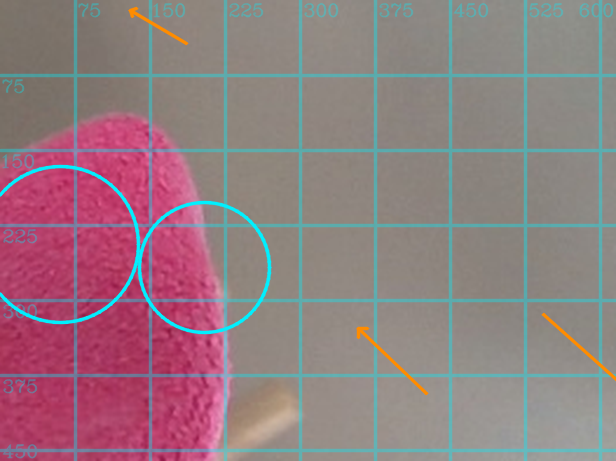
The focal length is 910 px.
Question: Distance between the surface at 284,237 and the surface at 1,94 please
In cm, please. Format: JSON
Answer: {"answer_cm": 15.9}

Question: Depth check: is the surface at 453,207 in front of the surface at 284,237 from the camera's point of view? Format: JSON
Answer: {"answer": false}

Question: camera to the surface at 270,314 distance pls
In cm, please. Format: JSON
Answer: {"answer_cm": 45.2}

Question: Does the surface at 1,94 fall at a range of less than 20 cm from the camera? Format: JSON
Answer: {"answer": false}

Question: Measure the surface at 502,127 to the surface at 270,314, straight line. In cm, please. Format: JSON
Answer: {"answer_cm": 19.0}

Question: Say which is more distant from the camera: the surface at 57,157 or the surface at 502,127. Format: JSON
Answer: {"answer": "surface at 502,127"}

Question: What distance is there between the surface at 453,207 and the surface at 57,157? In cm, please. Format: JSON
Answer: {"answer_cm": 37.2}

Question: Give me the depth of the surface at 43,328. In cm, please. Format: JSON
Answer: {"answer_cm": 14.5}

